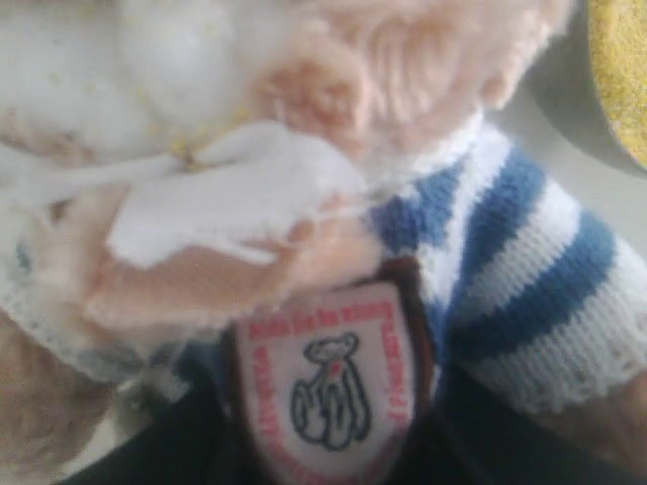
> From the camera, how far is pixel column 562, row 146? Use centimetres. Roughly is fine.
26 centimeters.
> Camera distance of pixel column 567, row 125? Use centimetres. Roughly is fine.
24 centimeters.
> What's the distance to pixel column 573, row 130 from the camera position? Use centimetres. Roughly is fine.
23 centimeters.
